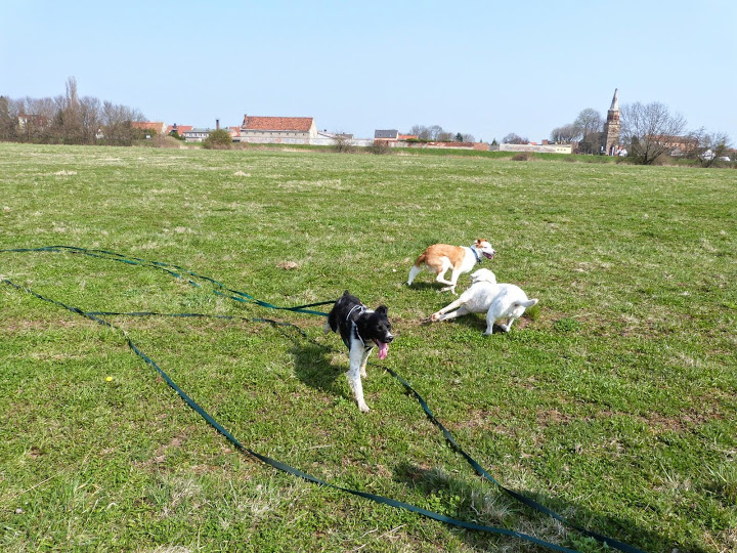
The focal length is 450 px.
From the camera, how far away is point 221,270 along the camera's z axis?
782cm

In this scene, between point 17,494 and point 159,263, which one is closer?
point 17,494

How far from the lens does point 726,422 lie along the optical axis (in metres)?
3.82

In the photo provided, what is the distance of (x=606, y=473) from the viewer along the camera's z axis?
3.23 meters

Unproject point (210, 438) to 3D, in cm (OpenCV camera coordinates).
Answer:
(-124, 127, 349)

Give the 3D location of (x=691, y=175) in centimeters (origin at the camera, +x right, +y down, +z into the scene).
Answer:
(2229, -696, 3084)

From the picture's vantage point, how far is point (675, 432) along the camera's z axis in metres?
3.69

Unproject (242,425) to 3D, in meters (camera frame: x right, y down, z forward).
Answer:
(-1.05, 1.23, 3.70)

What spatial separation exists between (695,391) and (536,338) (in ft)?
5.33

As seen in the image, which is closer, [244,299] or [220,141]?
[244,299]

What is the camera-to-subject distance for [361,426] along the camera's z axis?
3.73m

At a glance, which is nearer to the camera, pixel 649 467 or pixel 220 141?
pixel 649 467

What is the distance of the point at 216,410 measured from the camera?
3.87m

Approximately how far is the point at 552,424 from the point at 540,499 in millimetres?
948

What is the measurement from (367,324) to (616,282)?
5.62 meters

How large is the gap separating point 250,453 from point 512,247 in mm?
8060

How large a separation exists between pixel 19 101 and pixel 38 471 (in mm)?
89600

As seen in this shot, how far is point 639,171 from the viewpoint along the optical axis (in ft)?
111

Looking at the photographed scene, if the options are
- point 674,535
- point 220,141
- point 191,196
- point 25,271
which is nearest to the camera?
point 674,535

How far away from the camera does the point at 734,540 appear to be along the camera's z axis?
2678 millimetres

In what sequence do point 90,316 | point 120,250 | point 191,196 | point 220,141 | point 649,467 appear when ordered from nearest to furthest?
point 649,467, point 90,316, point 120,250, point 191,196, point 220,141

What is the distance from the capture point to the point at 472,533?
273 cm

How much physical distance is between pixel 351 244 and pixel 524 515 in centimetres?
757
